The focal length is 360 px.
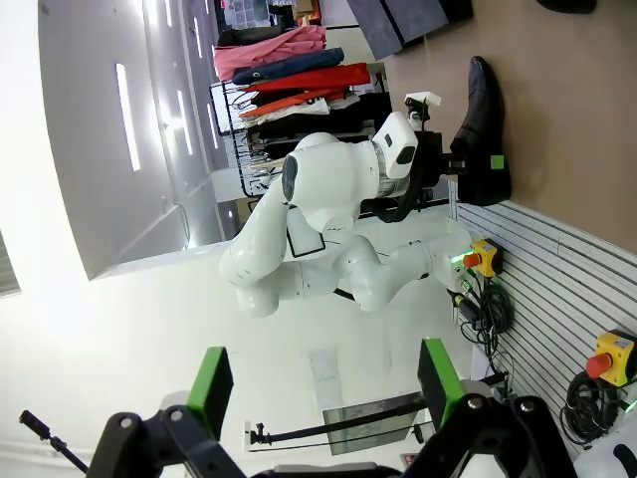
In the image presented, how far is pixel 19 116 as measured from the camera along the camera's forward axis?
146.6 cm

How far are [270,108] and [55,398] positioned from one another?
7.604ft

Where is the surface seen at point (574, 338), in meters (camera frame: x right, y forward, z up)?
(0.561, 0.628, -0.205)

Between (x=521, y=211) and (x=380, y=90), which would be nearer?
(x=521, y=211)

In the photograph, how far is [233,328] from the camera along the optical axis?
1868 millimetres

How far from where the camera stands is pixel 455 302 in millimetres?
1204

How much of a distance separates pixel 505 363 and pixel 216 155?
246.40 inches

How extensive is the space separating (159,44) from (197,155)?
1882 mm

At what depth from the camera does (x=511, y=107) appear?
0.53 meters

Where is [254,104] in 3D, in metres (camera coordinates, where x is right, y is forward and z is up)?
(-0.389, 2.069, 0.854)

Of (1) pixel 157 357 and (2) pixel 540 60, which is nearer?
(2) pixel 540 60

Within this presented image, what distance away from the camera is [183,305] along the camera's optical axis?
5.847ft

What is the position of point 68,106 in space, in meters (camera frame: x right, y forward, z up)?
(-1.617, 1.815, 0.893)

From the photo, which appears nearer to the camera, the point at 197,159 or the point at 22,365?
the point at 22,365

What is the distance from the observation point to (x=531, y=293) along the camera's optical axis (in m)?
0.78

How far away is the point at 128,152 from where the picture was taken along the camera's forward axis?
2.78 m

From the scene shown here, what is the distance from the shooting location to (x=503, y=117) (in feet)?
1.83

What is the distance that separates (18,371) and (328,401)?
2.14 m

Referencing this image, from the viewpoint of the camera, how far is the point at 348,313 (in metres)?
1.96

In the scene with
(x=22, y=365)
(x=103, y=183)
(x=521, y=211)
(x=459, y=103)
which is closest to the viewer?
(x=459, y=103)

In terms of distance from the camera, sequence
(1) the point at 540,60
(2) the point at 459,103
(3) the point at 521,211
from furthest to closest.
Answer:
(3) the point at 521,211, (2) the point at 459,103, (1) the point at 540,60

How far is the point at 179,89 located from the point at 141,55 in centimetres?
139.4

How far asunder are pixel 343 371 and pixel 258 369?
526 millimetres
